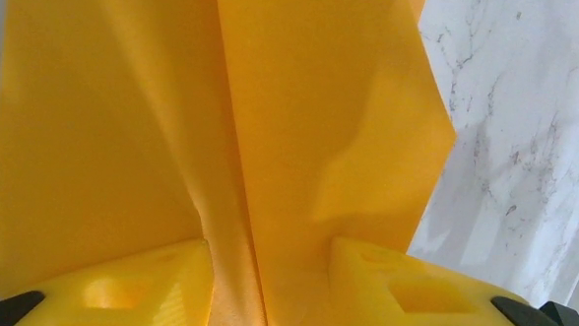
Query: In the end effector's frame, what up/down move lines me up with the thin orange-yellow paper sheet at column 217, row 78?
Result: The gripper's vertical error to the thin orange-yellow paper sheet at column 217, row 78, expressed in its own frame, is 1.7 inches up.
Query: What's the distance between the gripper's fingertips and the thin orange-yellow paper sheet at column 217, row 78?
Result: Distance from the claw tips to the thin orange-yellow paper sheet at column 217, row 78 is estimated at 1.8 inches.
